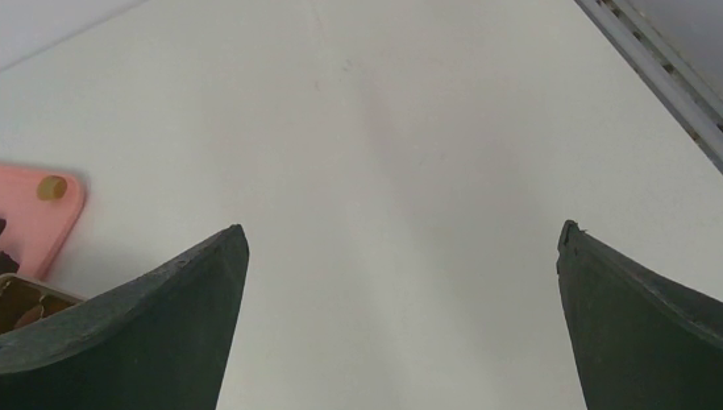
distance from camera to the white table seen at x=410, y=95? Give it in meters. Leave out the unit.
0.494
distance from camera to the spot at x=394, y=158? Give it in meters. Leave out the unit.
0.468
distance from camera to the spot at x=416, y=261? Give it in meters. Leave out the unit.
0.419
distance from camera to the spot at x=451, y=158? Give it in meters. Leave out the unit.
0.451
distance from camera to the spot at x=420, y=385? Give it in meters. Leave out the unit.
0.377
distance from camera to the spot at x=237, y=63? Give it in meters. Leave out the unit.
0.584
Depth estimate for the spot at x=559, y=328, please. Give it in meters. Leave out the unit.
0.364
